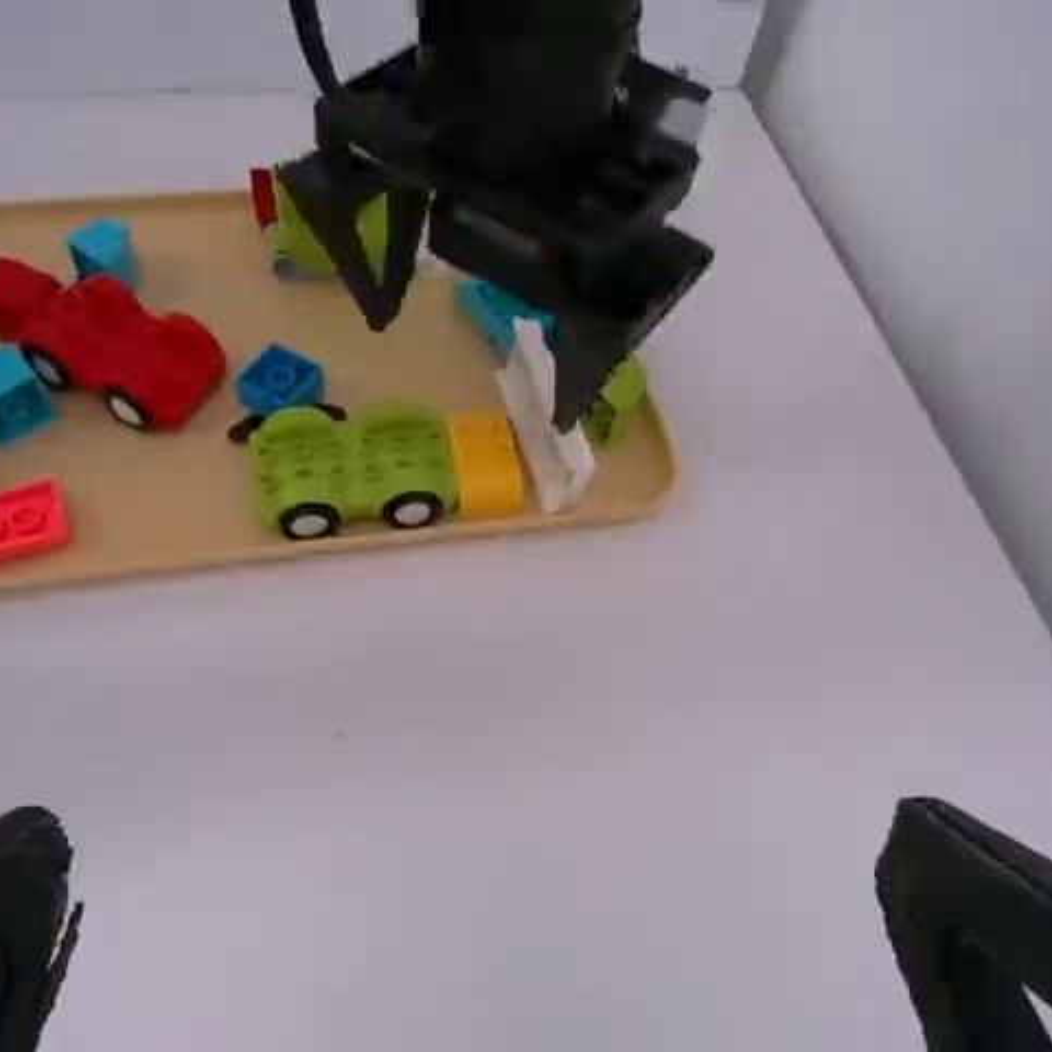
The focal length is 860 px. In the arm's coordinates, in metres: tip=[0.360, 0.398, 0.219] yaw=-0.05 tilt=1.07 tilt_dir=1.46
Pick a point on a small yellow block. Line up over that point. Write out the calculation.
Small yellow block: pixel (483, 439)
Going straight down, the gripper lands at: (409, 1048)
Offset right in the image ≈ 0.025 m
Offset up in the image ≈ 0.263 m
Image right, in the arm's axes = (cos(yaw), sin(yaw)) = (cos(-0.05), sin(-0.05)) = (0.999, -0.050)
Image up, in the arm's axes = (-sin(yaw), cos(yaw)) = (0.050, 0.999)
Move = offset right × image right + offset up × image up = 0.025 × (0.999, -0.050) + 0.263 × (0.050, 0.999) = (0.038, 0.261) m
New position = tip + move = (0.360, 0.398) + (0.038, 0.261) = (0.398, 0.659) m
Distance to move = √(0.038² + 0.261²) = 0.264 m
Lined up before the move (within 0.02 m)? 0.264 ≥ 0.02, so no
